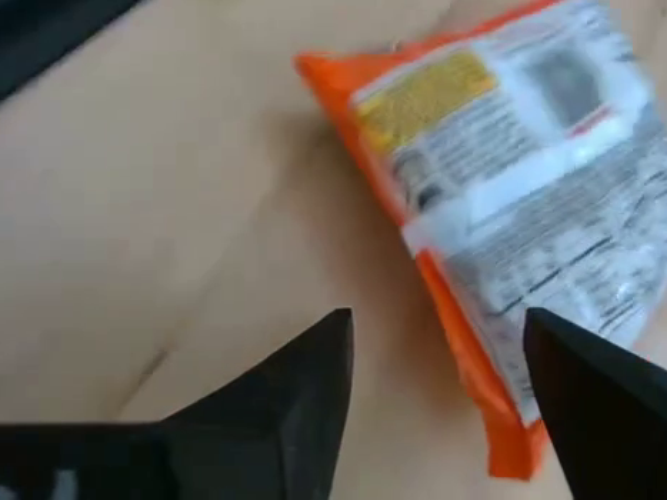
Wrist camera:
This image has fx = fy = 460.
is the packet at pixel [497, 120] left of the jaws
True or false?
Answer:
False
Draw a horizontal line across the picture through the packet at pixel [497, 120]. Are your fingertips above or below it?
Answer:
Below
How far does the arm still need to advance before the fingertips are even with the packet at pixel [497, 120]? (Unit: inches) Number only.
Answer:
1.0
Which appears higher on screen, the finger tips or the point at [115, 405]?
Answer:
The finger tips
